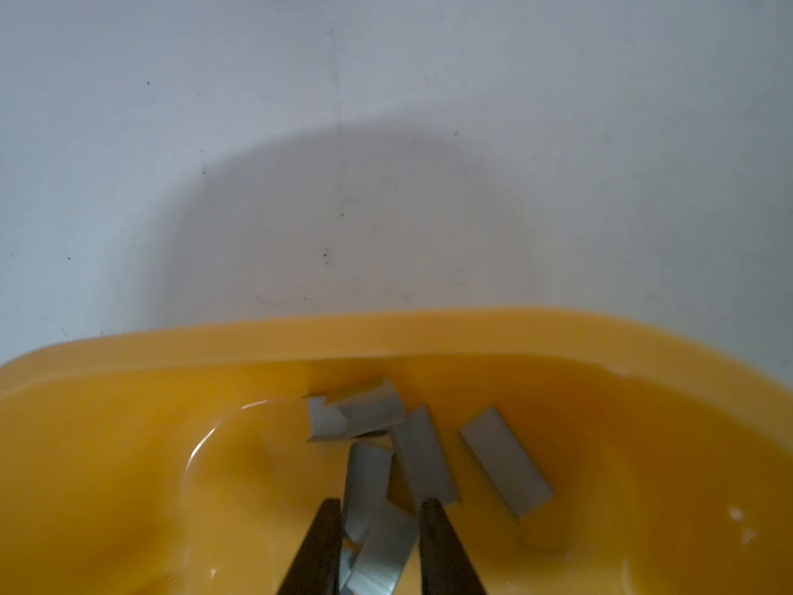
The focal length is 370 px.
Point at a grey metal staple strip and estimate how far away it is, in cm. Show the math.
Position in the image: (382, 558)
Edge pixels: (361, 544), (406, 564)
Size in pixels = √((406 − 361)² + (564 − 544)²) = 49 px
True size ≈ 1.3 cm
Depth = focal length × true size / size in pixels = 370 × 1.3 / 49 = 9.8 cm
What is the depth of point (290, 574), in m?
0.069
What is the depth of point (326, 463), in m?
0.109
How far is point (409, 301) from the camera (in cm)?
11.1
